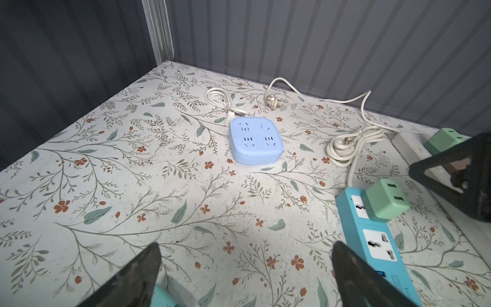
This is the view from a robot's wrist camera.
If a scanner moves across this frame left to right, which of the light-blue square socket block at pixel column 256, row 142 or the green plug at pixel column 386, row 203 gets scanned earlier?
the light-blue square socket block
If the picture stays fixed, which way must the frame move to put the green plug in the centre, right or left?
right
If tape were laid horizontally from the left edge of the picture, which would it reach only using more tape, the light-blue square socket block at pixel column 256, row 142 or the blue power strip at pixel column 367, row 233?
the blue power strip
If the robot collected items in top-down order as shown in the photo, which of the blue power strip or the light-blue square socket block at pixel column 256, row 142 would be collected later?
the blue power strip
Measured horizontally, which side edge of the photo is a longer distance from the blue power strip: left or right?
left
If you slide a sheet of paper down over the printed photo from its top edge, which of the green plug or the light-blue square socket block at pixel column 256, row 142 gets hidden first?
the light-blue square socket block
